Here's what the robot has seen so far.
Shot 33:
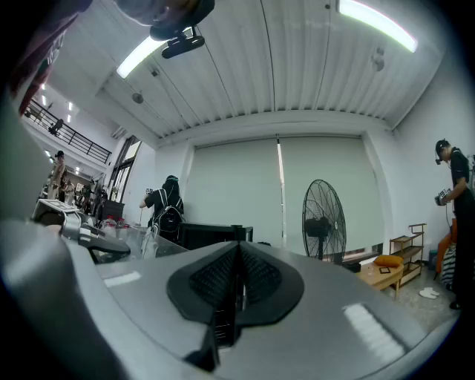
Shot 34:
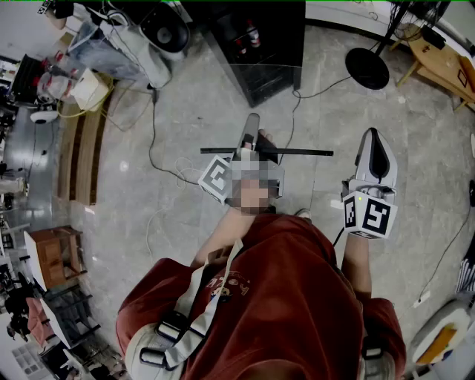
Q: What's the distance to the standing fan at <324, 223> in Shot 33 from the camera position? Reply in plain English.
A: Estimated at 0.80 m.
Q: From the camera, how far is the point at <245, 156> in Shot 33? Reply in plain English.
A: Maybe 2.01 m.
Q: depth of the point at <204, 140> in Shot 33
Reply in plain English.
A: Maybe 2.26 m.
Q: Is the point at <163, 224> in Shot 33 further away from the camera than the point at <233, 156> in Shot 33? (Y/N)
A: N
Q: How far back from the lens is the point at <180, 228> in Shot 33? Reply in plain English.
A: Roughly 0.60 m.
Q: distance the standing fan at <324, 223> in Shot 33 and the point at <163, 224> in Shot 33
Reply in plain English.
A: My estimate is 1.60 m.
